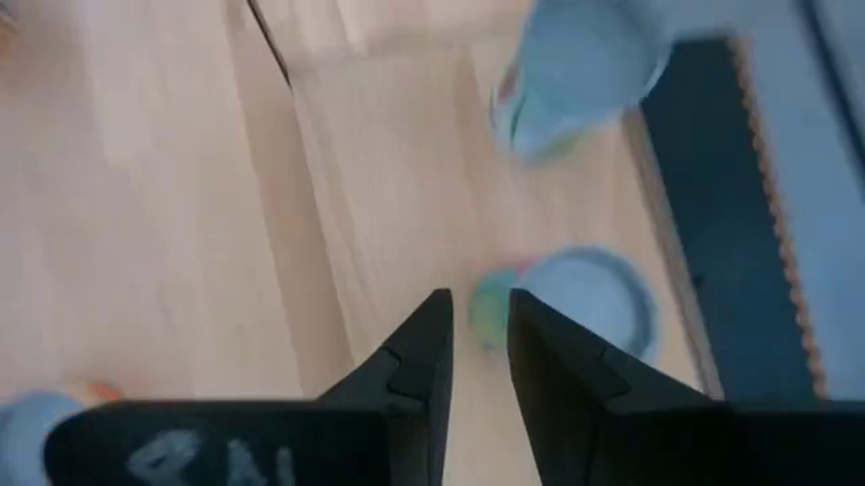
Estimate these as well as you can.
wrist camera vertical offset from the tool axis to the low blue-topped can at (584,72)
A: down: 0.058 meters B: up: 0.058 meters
B: up: 0.058 meters
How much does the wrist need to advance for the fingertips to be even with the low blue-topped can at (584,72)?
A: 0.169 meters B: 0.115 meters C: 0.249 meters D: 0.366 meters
B: 0.115 meters
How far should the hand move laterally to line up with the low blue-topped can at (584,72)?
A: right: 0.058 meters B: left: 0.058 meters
A: right: 0.058 meters
